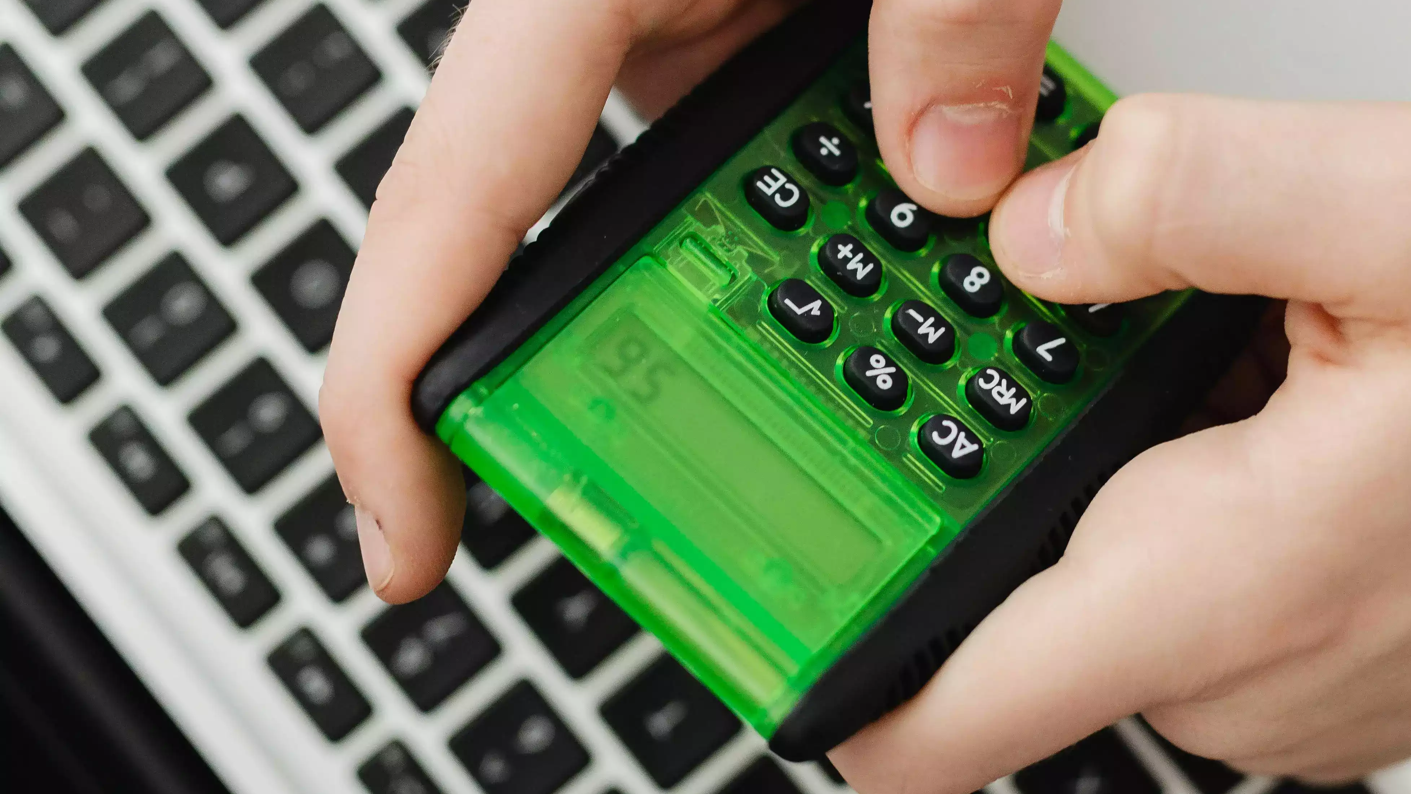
How far is the green calculator seen at [808, 387] from where the picture was taken, in cm?
Answer:
Approximately 31.6 cm.
